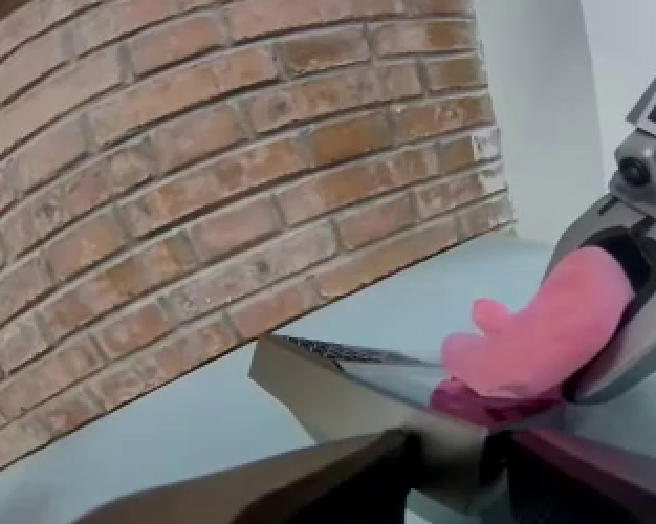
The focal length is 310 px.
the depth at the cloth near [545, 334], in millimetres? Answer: 109 mm
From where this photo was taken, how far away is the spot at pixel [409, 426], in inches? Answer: 3.9 in
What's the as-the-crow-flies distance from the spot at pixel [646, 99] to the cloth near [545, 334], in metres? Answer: 0.138 m
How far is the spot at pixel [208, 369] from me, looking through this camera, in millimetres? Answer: 427 mm
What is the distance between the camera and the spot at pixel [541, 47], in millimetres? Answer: 299 mm
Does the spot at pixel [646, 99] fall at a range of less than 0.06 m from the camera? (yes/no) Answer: no
